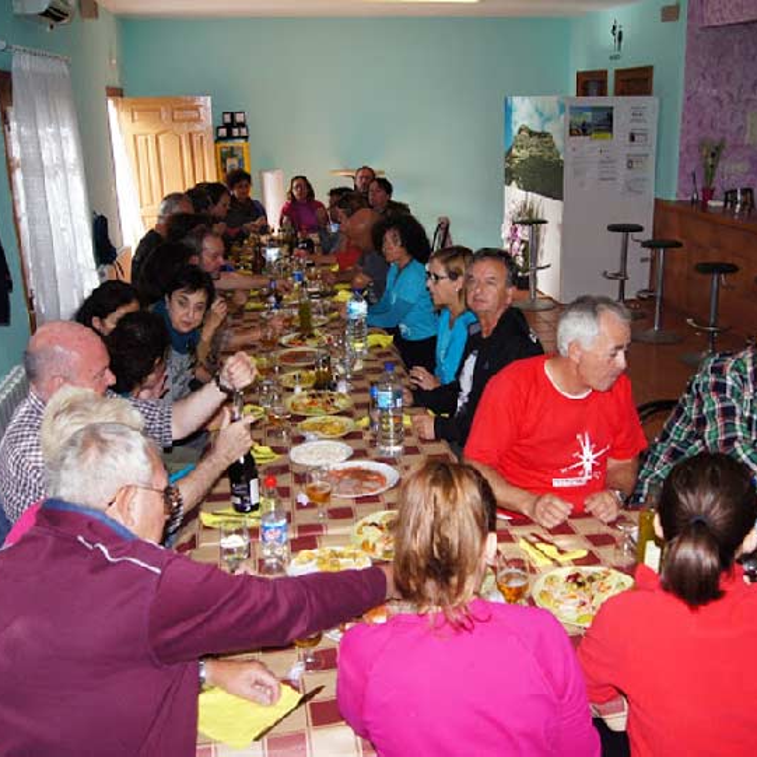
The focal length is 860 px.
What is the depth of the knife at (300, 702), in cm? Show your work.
Edges: (253, 739), (323, 685)
Real span across the line of sight ≈ 18.7 cm
Span in pixels = √((323 - 253)² + (739 - 685)²) = 88 px
Depth = focal length · real span / span in pixels = 860 · 18.7 / 88 = 182.8 cm
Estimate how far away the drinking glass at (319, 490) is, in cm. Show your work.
Edges: (322, 467), (322, 520)
Real span across the line of sight ≈ 16.6 cm
Span in pixels = 520 - 467 = 53 px
Depth = focal length · real span / span in pixels = 860 · 16.6 / 53 = 269.4 cm
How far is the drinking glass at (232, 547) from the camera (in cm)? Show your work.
Edges: (234, 521), (234, 573)
Real span across the line of sight ≈ 14.5 cm
Span in pixels = 573 - 521 = 52 px
Depth = focal length · real span / span in pixels = 860 · 14.5 / 52 = 239.8 cm
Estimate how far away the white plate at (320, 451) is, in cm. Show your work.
Edges: (288, 453), (353, 453)
Real span across the line of sight ≈ 23.3 cm
Span in pixels = 353 - 288 = 65 px
Depth = focal length · real span / span in pixels = 860 · 23.3 / 65 = 308.3 cm
